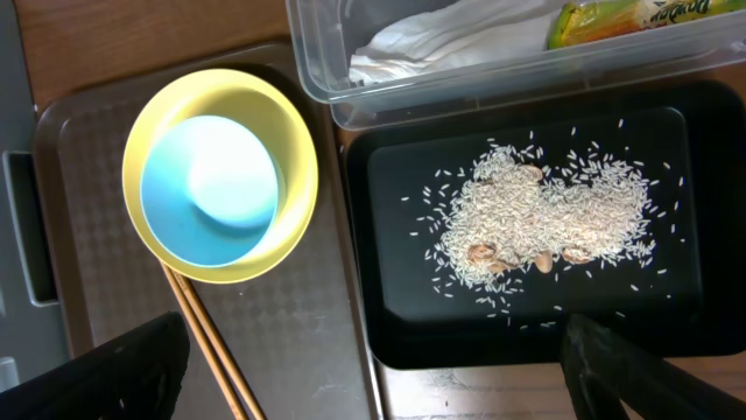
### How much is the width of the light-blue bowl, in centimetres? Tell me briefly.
About 11.5 cm across.

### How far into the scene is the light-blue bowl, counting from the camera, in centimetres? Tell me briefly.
34.8 cm from the camera.

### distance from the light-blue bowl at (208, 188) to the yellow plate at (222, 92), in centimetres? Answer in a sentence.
They're about 8.7 cm apart.

